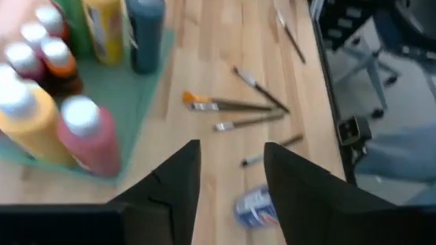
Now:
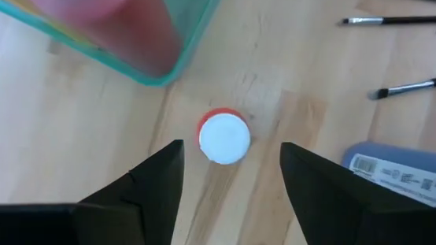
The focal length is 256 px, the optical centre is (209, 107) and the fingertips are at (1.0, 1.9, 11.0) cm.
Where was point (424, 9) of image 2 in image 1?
[252, 116]
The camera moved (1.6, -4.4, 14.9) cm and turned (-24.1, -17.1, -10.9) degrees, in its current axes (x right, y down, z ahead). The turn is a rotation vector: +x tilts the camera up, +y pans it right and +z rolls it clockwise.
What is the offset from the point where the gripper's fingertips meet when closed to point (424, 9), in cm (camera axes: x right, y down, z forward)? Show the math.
Match in image 1: (252, 116)
Lens distortion: small
Corrected for the turn = (252, 116) rotated by (24.1, 17.1, 10.9) degrees = (353, 16)
Disparity in x = 353 - 424 = -71 px
Pixels from centre = 353 - 209 = 144 px
Depth = (focal length * move right - pixels from centre * move ahead) / disparity = (256 * 1.6 - 144 * 14.9) / (-71) = (409.6 - 2145.6) / (-71) = -1736 / (-71) = 24.5 cm
Right of the camera ≈ 20.9 cm
Down from the camera ≈ -9.5 cm
From the fingertips = (right, down, depth) - fingertips = (20.9, -9.5, 24.5) - (1.0, 1.9, 11.0) = (19.9, -11.4, 13.5) cm
If I closed now, would that point be between the fingertips? no
